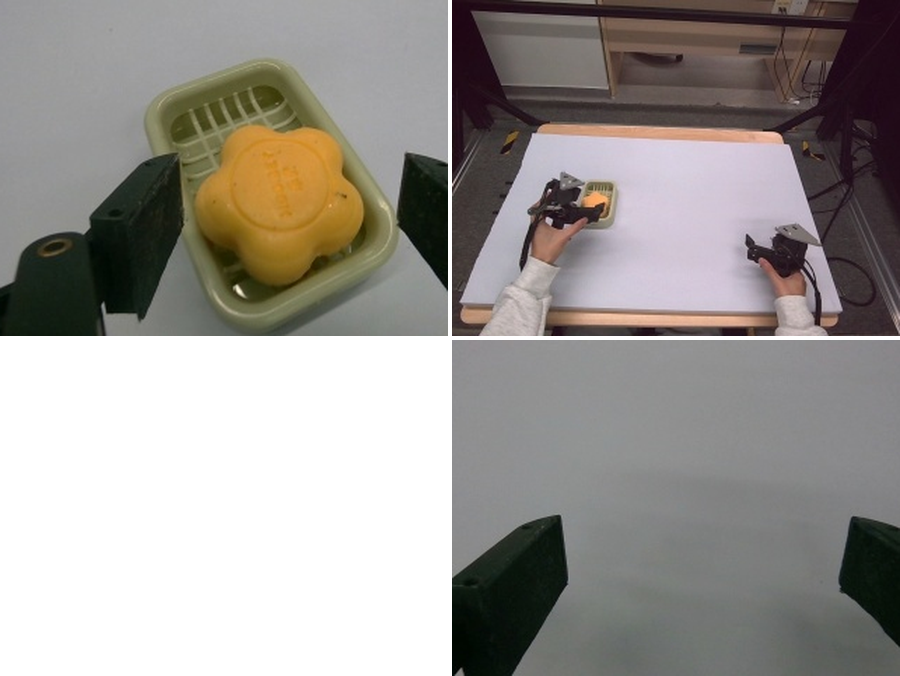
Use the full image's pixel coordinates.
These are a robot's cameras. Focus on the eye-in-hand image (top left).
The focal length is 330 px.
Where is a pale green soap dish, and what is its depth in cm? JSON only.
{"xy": [185, 103], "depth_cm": 17.4}
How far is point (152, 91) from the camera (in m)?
0.212
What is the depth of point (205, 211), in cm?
12.2
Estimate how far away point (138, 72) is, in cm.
22.0
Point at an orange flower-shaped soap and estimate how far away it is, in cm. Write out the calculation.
Location: (280, 202)
Endpoints: (225, 148), (340, 249)
Size in pixels = sqrt((340 - 225)**2 + (249 - 148)**2) = 153 px
Actual size ~ 5.9 cm
Distance = focal length * actual size / size in pixels = 330 * 5.9 / 153 = 12.7 cm
